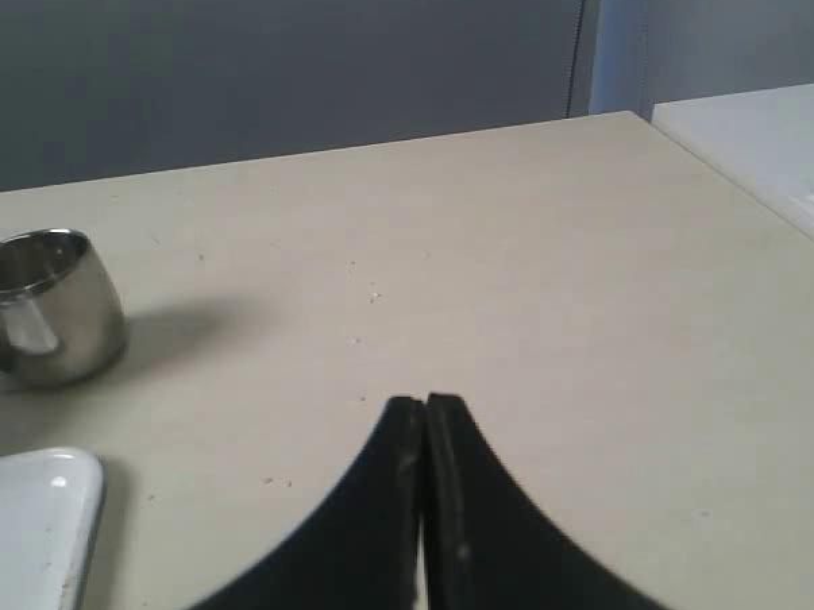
<question>How far laterally do the gripper fingers have to travel to be aligned with the cup? Tell me briefly.</question>
<answer>The arm's lateral step to align the jaws with the cup is 20 centimetres left.</answer>
